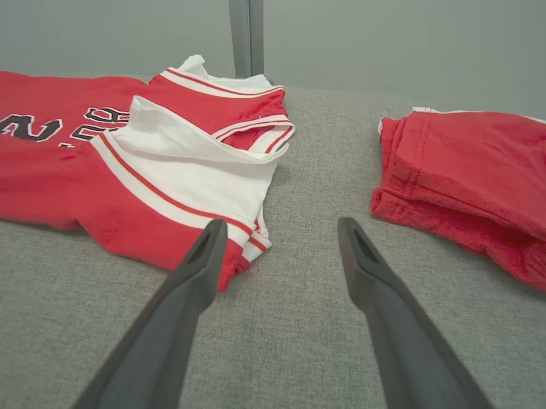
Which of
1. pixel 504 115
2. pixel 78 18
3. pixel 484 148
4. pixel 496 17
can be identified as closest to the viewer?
pixel 484 148

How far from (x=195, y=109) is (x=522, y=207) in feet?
0.90

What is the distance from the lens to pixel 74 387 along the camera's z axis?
0.13 metres

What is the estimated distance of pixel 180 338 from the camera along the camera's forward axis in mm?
65

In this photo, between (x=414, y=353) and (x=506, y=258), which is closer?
(x=414, y=353)

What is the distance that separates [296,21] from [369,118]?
40.2 centimetres

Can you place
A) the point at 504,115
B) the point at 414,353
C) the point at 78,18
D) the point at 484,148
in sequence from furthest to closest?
the point at 78,18, the point at 504,115, the point at 484,148, the point at 414,353

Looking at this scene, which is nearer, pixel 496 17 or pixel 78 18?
pixel 496 17

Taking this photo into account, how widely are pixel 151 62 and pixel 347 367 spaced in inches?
28.91

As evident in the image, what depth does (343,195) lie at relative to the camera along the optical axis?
0.690ft

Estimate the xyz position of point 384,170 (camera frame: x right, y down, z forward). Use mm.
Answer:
(86, -26, 218)

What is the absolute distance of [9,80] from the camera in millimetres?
336

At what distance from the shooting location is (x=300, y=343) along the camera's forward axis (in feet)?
0.47

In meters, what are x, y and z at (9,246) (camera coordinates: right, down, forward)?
(-0.169, 0.027, 0.172)

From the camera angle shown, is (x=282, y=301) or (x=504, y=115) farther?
(x=504, y=115)

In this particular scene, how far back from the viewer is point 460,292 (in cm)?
16.3

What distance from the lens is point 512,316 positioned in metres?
0.15

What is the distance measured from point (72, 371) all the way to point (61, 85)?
0.34m

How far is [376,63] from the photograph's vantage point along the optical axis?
2.002 ft

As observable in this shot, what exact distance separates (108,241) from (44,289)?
0.140 ft

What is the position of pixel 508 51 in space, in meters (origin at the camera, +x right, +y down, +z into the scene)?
(0.486, -0.316, 0.555)

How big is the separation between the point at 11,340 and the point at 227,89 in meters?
0.28

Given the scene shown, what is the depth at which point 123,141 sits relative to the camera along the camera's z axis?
0.20m
